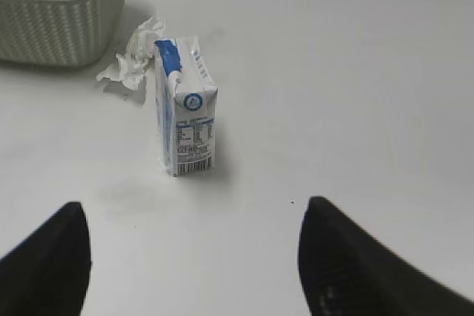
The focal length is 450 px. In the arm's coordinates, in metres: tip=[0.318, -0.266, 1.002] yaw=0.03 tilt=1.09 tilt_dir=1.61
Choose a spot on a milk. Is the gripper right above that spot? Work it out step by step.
Milk: at (187, 107)
Going straight down, the gripper lands: below the image
Gap right in the image ≈ -0.005 m
Gap up in the image ≈ 0.162 m
Image right, in the arm's axes = (cos(yaw), sin(yaw)) = (cos(0.03), sin(0.03)) = (1.000, 0.030)
Image up, in the arm's axes = (-sin(yaw), cos(yaw)) = (-0.030, 1.000)
Move = gap right · image right + gap up · image up = -0.005 · (1.000, 0.030) + 0.162 · (-0.030, 1.000) = (-0.010, 0.162) m
Target = tip + move = (0.318, -0.266) + (-0.010, 0.162) = (0.308, -0.104) m
Distance to move = √((-0.010)² + 0.162²) = 0.162 m
Lined up (within 0.02 m)? 0.162 ≥ 0.02, so no
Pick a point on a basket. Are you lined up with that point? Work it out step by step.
Basket: at (27, 27)
Going straight down, the gripper lands: below the image
Gap right in the image ≈ -0.156 m
Gap up in the image ≈ 0.298 m
Image right, in the arm's axes = (cos(yaw), sin(yaw)) = (cos(0.03), sin(0.03)) = (1.000, 0.030)
Image up, in the arm's axes = (-sin(yaw), cos(yaw)) = (-0.030, 1.000)
Move = gap right · image right + gap up · image up = -0.156 · (1.000, 0.030) + 0.298 · (-0.030, 1.000) = (-0.165, 0.293) m
Target = tip + move = (0.318, -0.266) + (-0.165, 0.293) = (0.153, 0.027) m
Distance to move = √((-0.165)² + 0.293²) = 0.336 m
Lined up (within 0.02 m)? 0.336 ≥ 0.02, so no
